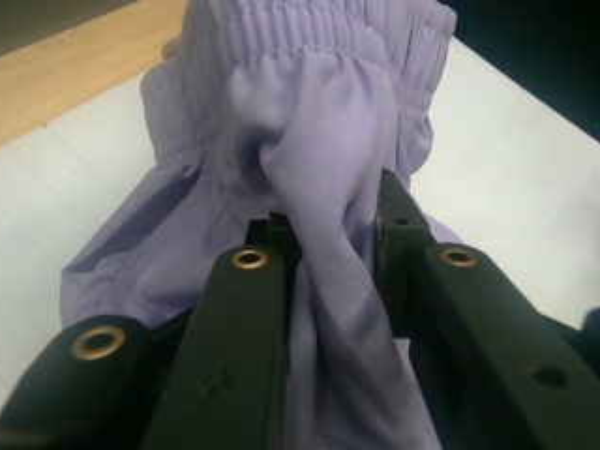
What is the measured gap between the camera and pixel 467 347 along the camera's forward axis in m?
0.060

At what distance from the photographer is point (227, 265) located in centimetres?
7.8

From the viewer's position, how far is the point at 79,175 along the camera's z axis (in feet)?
0.971

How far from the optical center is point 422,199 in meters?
0.350

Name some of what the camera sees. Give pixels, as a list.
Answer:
- fabric (306, 141)

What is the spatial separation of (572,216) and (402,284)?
0.376m

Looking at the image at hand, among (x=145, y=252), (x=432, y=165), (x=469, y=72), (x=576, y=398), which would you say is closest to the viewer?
(x=576, y=398)

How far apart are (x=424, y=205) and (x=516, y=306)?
0.293 metres

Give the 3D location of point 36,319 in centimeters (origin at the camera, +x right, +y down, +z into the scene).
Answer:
(-15.9, 5.7, 24.8)

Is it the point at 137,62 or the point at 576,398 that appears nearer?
the point at 576,398

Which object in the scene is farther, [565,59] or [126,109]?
[565,59]

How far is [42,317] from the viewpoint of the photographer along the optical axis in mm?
249

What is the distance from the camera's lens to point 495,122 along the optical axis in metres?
0.414

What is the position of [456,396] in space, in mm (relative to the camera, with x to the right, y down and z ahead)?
(25, 27, 64)

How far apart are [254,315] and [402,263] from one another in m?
0.038

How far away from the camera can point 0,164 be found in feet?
0.944

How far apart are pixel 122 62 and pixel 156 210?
294mm

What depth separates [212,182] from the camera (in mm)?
129
